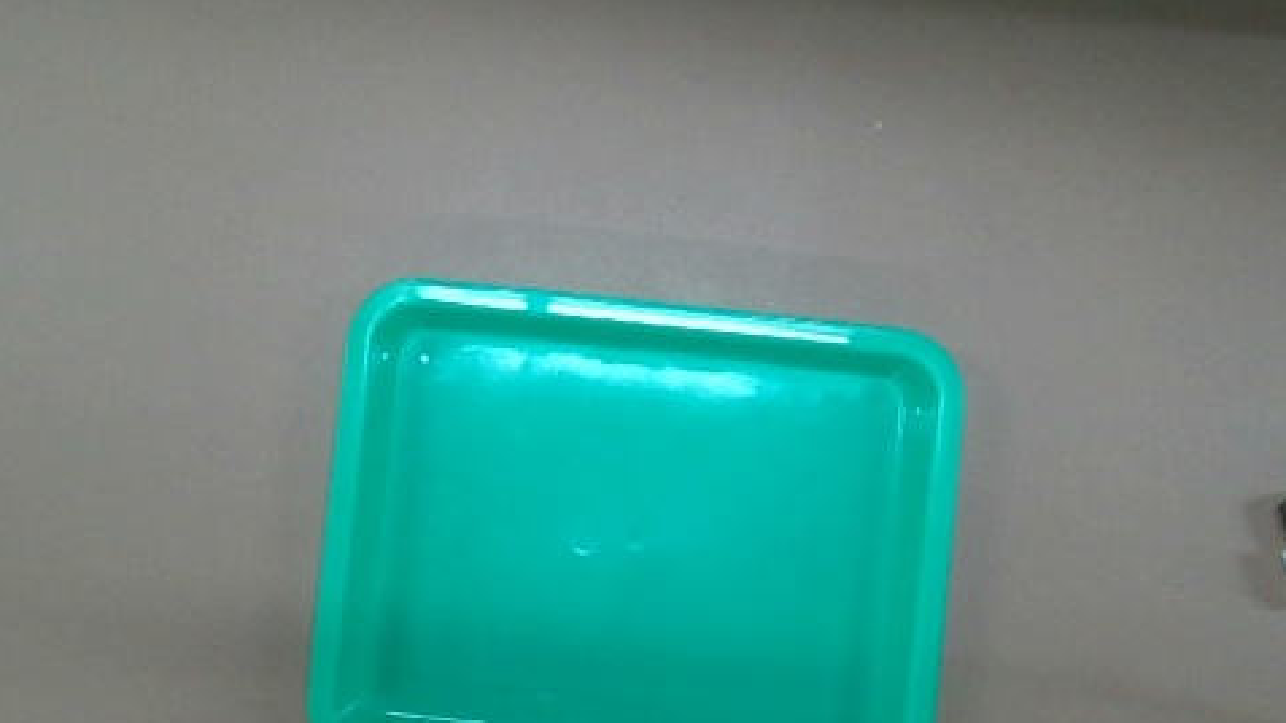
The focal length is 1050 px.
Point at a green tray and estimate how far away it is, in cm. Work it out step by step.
Pixel: (640, 535)
Opposite edges: (326, 518), (946, 584)
Size in the image = √((946 - 326)² + (584 - 518)²) = 624 px
Physical size ≈ 33.2 cm
Distance = focal length × physical size / size in the image = 1050 × 33.2 / 624 = 55.9 cm
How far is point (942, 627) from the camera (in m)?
0.560
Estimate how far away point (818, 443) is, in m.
0.589
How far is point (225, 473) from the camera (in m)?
0.582
